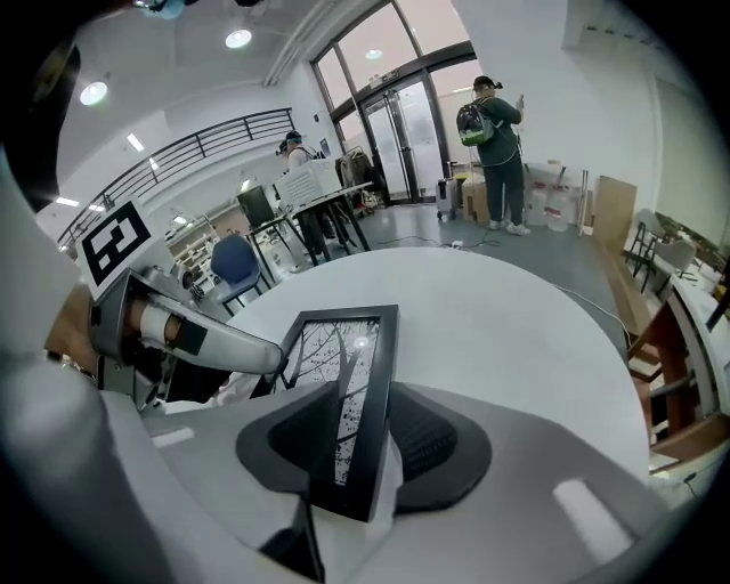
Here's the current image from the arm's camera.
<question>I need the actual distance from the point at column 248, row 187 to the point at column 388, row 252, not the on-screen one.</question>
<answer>671.5 centimetres</answer>
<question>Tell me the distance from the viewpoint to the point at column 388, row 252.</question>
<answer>29.5 centimetres</answer>
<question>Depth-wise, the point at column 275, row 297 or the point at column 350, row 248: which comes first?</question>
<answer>The point at column 275, row 297</answer>
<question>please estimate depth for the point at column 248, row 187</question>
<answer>451.9 centimetres</answer>
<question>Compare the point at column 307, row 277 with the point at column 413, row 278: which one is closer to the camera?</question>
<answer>The point at column 413, row 278</answer>
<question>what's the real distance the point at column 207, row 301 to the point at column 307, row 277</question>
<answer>423.1 centimetres</answer>
